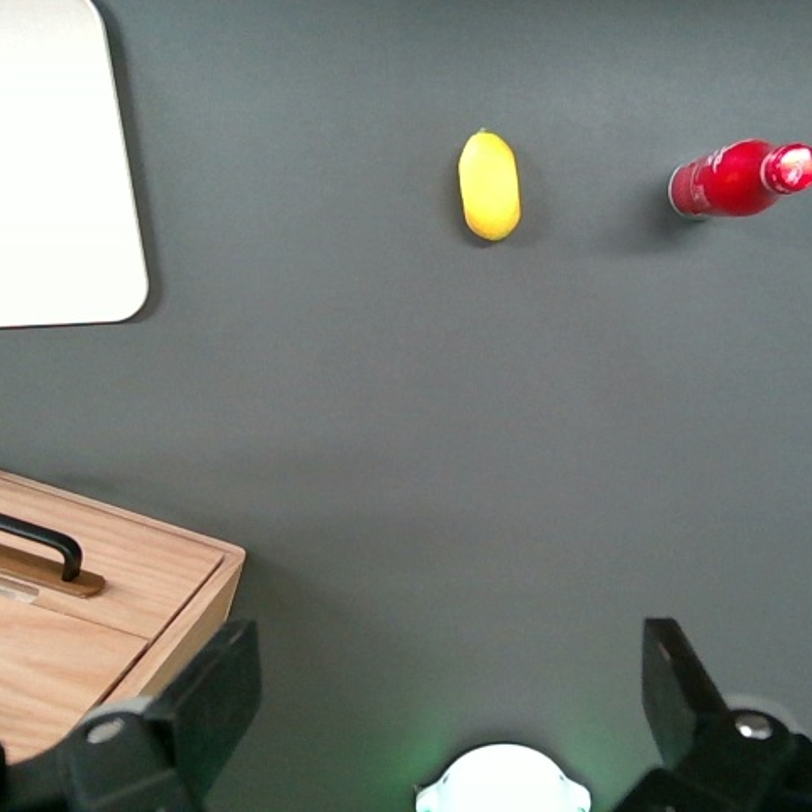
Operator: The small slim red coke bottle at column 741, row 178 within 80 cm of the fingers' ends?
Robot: Yes.
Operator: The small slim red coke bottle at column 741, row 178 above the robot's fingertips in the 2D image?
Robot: Yes.
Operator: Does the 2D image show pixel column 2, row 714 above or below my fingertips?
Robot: Below.
